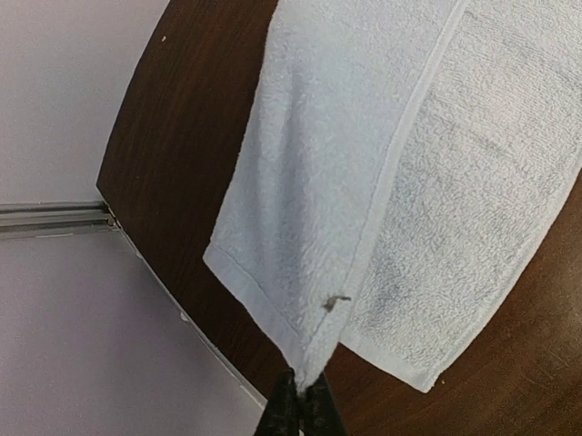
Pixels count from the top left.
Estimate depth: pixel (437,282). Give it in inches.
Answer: It's 6.0 in away.
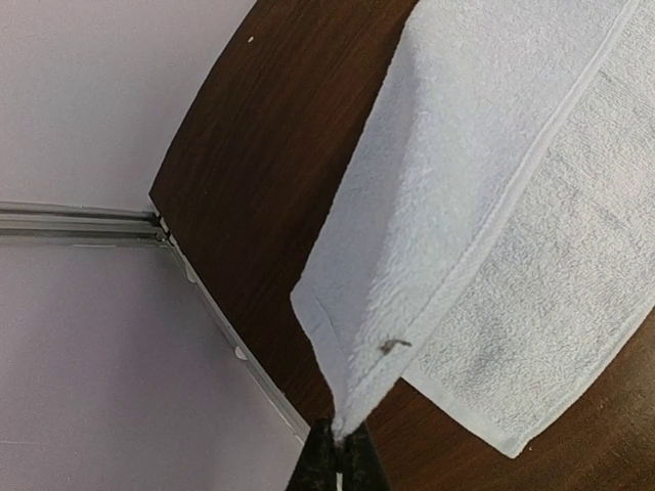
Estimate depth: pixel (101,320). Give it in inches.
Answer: It's 10.1 in away.
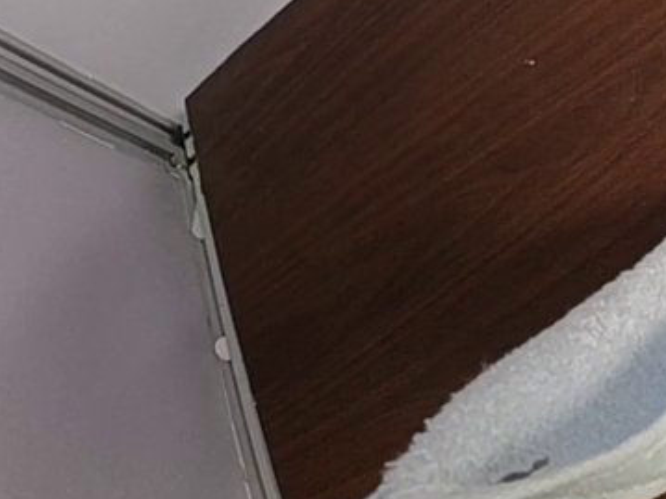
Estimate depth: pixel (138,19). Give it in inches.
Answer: It's 17.1 in away.
